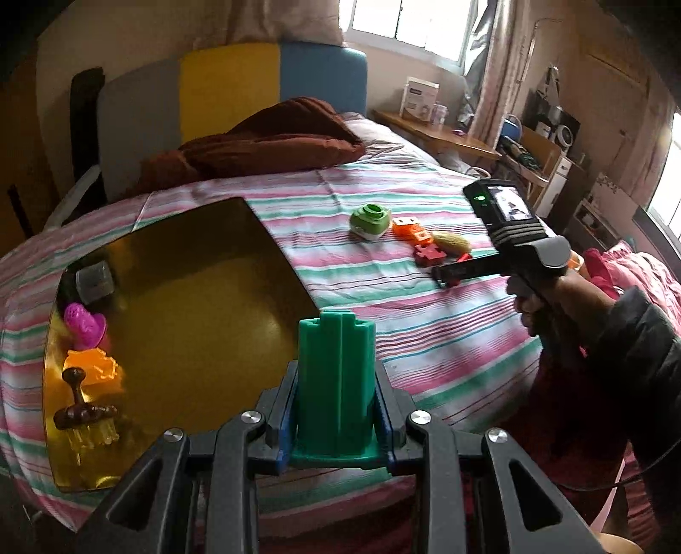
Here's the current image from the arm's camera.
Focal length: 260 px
(1) Tell which is farther away: the point at (498, 369) or the point at (256, 398). Reply in plain English.
Solution: Farther: the point at (498, 369)
(2) Need the farther of the point at (411, 115) and the point at (345, 222) from the camera. Reply in plain English.
Solution: The more distant is the point at (411, 115).
(3) Tell me the distance between the camera and the point at (473, 315). No need to be exact. Reply in plain English.
Solution: Depth: 302 millimetres.
(4) So how much further back is the point at (465, 243) than the point at (557, 313), then? No need to be exact. Reply in plain English.
Solution: By about 183 millimetres.
